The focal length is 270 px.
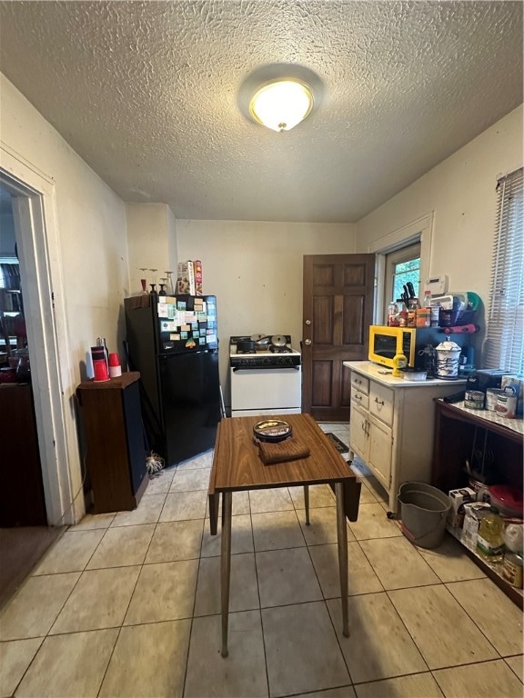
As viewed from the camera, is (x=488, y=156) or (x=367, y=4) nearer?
(x=367, y=4)

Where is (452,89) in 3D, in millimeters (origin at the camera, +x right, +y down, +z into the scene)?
(979, -1335, 1396)

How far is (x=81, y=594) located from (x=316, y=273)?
316 centimetres

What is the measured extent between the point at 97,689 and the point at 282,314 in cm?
320

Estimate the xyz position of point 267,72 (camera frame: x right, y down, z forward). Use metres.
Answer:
(0.03, -1.31, 1.29)

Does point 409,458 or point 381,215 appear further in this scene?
point 381,215

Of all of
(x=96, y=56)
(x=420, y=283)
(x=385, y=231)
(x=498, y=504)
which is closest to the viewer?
(x=96, y=56)

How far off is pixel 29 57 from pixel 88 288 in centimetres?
121

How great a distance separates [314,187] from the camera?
8.19 ft

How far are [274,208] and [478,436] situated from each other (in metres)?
2.75

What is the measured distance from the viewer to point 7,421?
5.40 feet

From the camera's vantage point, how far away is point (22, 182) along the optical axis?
4.56 ft

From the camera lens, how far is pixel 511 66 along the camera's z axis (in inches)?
50.2

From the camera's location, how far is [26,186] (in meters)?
1.43

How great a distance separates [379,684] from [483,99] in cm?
273

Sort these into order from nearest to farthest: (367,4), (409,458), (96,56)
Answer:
(367,4), (96,56), (409,458)

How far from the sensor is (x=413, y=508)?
157 cm

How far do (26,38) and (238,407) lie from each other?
9.12 feet

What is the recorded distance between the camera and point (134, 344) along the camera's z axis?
8.01 ft

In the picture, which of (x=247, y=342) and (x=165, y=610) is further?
(x=247, y=342)

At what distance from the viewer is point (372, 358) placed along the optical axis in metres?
2.34

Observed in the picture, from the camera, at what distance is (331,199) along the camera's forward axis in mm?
2754

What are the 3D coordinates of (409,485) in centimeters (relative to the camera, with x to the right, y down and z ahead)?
(95, 88, 175)
